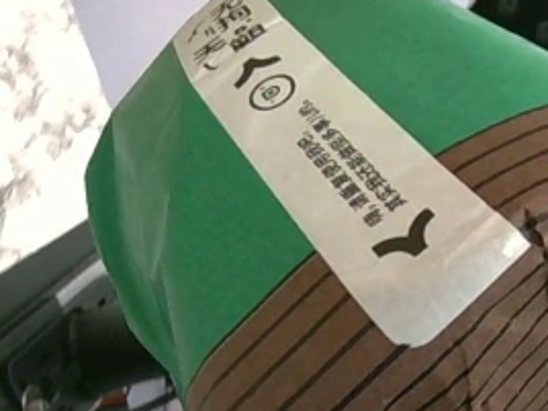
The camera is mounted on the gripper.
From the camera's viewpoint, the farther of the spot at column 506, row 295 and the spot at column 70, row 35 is the spot at column 70, row 35.
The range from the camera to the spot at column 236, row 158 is 0.128 m.
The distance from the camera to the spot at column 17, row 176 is 0.607 m.
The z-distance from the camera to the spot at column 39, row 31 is 0.714 m.
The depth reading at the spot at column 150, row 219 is 0.136 m.
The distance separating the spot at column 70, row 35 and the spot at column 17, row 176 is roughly 0.217 m.
